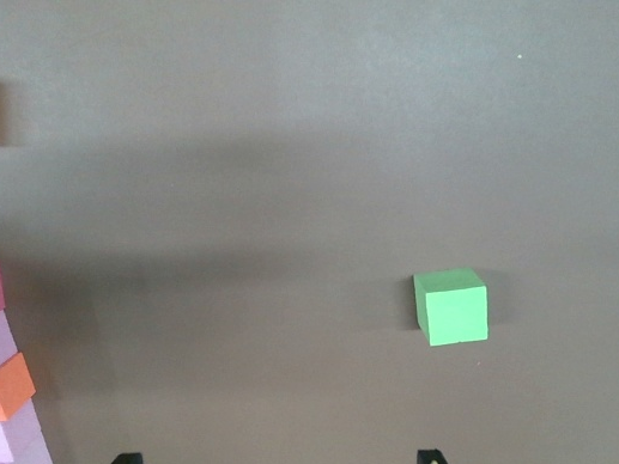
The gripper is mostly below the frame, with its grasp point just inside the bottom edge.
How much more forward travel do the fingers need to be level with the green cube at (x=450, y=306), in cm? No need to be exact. Approx. 30 cm.
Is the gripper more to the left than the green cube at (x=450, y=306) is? Yes.
